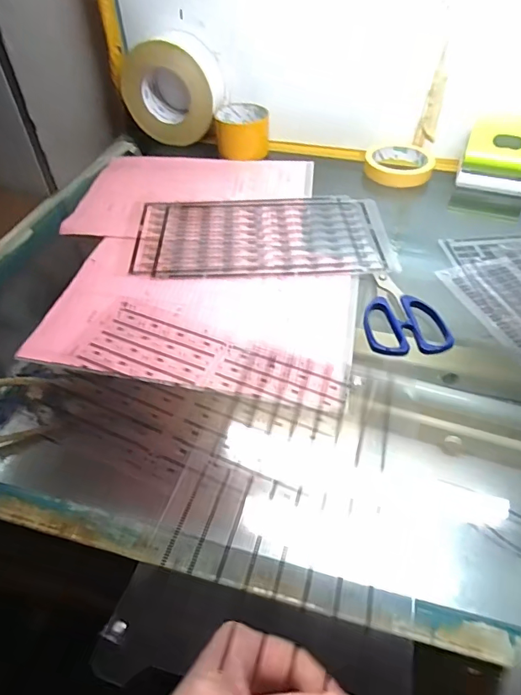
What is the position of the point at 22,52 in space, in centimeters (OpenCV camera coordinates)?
(-42.3, -52.3, 77.5)

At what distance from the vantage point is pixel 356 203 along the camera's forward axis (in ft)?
1.91

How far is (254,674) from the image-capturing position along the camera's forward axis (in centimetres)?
22.4

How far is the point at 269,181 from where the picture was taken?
2.051 ft

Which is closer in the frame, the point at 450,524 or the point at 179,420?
the point at 179,420

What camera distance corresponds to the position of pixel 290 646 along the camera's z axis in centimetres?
23.1

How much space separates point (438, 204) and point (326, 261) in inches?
11.02

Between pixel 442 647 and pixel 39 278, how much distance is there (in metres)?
0.59

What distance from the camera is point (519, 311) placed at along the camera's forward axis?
44.1cm

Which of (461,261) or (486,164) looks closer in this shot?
(461,261)

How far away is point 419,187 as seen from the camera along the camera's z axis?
648mm

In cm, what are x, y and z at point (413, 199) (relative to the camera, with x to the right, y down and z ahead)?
(23.2, -22.3, 66.1)

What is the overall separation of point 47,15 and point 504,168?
0.75 metres

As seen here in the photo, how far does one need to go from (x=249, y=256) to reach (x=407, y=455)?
0.29 metres

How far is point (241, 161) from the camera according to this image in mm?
642

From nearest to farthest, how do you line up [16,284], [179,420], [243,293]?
[179,420], [243,293], [16,284]

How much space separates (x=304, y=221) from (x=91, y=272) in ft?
0.87

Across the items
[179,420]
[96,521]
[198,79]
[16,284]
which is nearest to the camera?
[96,521]

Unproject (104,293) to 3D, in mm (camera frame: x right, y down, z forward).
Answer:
(-165, -57, 460)

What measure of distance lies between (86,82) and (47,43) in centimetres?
7.8

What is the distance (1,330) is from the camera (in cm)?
57.4

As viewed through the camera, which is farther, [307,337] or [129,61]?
[129,61]

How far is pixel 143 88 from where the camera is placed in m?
0.66
